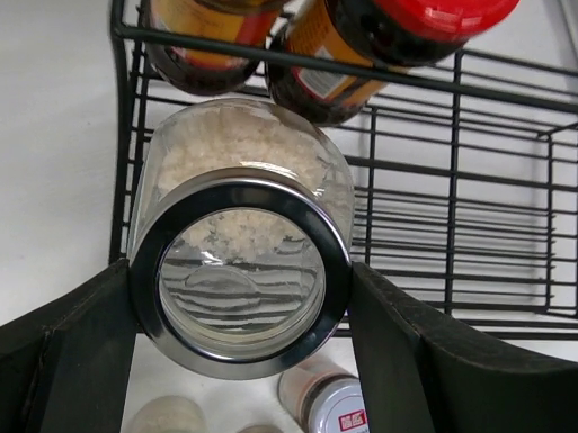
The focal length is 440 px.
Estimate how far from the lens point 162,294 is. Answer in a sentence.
The depth is 13.1 cm.
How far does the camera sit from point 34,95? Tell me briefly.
35.4 cm from the camera.
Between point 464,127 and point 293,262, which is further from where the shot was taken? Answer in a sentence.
That's point 464,127.
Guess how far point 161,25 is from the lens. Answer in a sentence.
It's about 18.9 cm away.
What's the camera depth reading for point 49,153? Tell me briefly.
Depth: 35.5 cm.
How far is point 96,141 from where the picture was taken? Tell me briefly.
36.7 cm from the camera.
